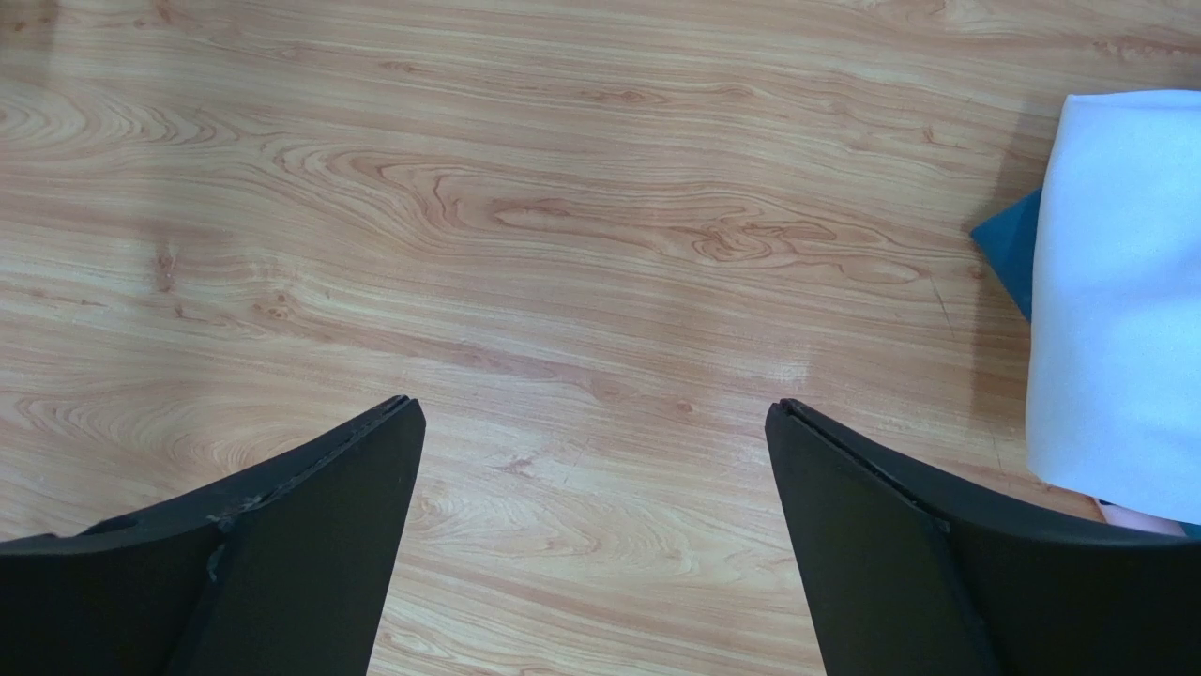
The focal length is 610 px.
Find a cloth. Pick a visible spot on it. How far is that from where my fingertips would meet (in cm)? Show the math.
Where the fingertips would meet: pixel (590, 406), depth ≈ 14.9 cm
Cloth: pixel (1115, 308), depth ≈ 26.6 cm
Forward = object depth - fingertip depth = 26.6 - 14.9 = 11.7 cm
Right of the fingertips ≈ 23.3 cm
Down from the fingertips ≈ -2.9 cm
Distance = sqrt(forward^2 + right^2 + down^2) = sqrt(11.7^2 + 23.3^2 + (-2.9)^2) = 26.2 cm
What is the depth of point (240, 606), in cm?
7.5
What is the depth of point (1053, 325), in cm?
28.3
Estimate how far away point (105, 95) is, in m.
0.421
